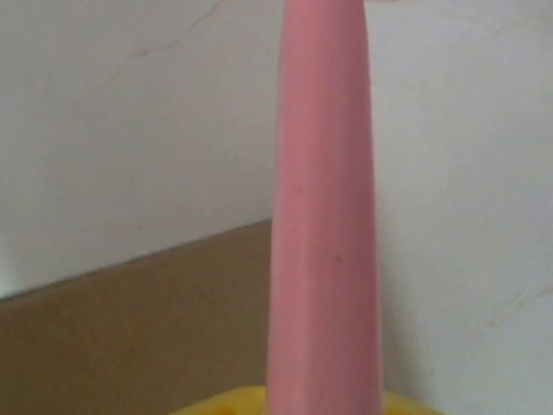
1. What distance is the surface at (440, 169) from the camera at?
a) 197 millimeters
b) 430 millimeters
a)
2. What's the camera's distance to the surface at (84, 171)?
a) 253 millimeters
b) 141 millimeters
a)
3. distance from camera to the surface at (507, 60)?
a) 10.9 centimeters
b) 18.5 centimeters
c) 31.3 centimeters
b)
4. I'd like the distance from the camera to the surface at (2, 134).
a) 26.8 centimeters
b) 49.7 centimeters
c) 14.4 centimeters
a)
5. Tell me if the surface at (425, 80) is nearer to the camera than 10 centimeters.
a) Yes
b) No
b)
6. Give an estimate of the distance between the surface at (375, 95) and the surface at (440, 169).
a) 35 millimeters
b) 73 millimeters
a)
